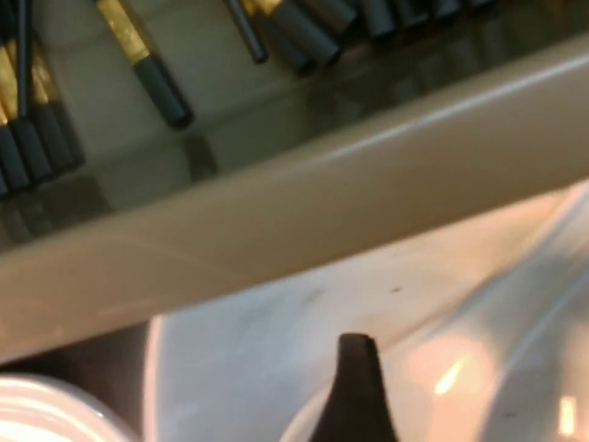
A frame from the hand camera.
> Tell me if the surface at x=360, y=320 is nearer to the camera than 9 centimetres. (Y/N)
N.
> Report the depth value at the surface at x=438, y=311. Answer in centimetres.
14.7 centimetres.
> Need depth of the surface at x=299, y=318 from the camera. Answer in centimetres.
15.4 centimetres.
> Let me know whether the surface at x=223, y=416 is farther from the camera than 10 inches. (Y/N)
N.
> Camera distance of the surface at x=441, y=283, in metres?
0.147 metres.
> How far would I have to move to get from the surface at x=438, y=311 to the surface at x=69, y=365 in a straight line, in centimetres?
10.7 centimetres.
